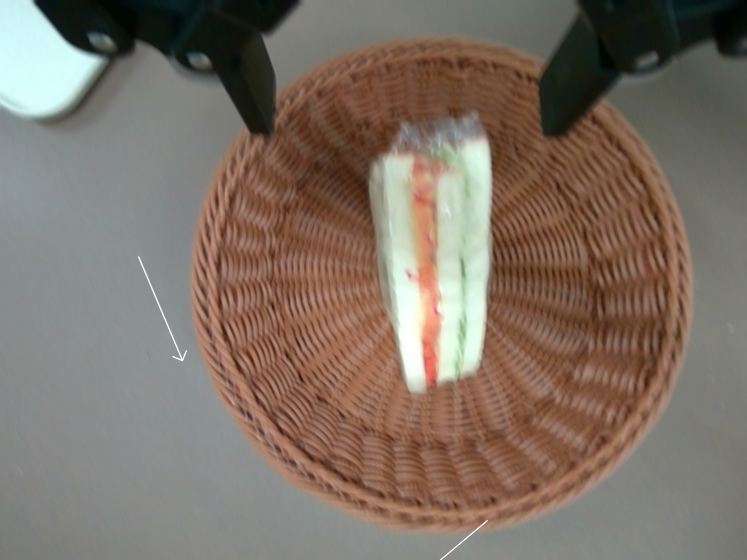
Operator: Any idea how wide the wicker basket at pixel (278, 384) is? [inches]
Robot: ~11.4 inches
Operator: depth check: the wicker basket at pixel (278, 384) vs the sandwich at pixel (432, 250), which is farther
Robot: The wicker basket
